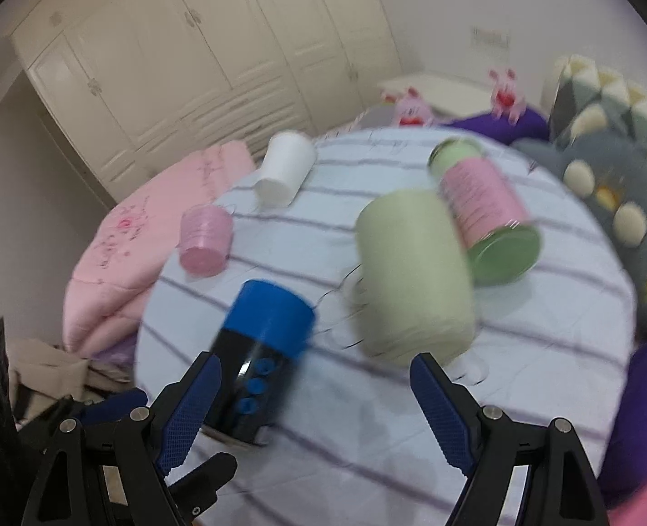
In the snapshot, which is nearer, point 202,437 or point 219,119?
point 202,437

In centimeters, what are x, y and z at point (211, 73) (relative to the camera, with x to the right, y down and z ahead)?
(-70.1, -124.1, 140.2)

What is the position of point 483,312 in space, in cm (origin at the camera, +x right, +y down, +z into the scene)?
(12.1, 3.5, 18.5)

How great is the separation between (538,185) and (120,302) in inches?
42.45

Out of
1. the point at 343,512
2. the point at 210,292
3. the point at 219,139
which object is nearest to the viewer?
the point at 343,512

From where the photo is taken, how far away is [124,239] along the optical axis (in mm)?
895

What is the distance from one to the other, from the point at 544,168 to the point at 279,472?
2.633 ft

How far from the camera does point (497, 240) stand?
162mm

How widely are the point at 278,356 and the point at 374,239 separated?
98 mm

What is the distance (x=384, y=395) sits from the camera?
0.566 ft

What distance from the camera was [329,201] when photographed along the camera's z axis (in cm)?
33.3

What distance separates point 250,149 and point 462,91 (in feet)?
4.68

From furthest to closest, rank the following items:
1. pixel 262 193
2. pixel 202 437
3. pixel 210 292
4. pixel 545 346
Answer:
pixel 262 193 > pixel 210 292 > pixel 202 437 > pixel 545 346

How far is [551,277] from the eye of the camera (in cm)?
17.6

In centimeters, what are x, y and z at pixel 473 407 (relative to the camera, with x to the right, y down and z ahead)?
(4.9, 4.6, 7.3)

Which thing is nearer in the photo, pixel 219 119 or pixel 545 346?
pixel 545 346

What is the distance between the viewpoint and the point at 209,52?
4.263ft

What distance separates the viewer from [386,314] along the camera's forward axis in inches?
5.96

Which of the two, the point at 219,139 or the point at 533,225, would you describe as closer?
the point at 533,225

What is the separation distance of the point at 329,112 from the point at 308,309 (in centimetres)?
197.1

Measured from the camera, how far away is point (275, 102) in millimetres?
1666

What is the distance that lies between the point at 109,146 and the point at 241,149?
113.6 centimetres

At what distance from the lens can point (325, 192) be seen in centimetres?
35.0
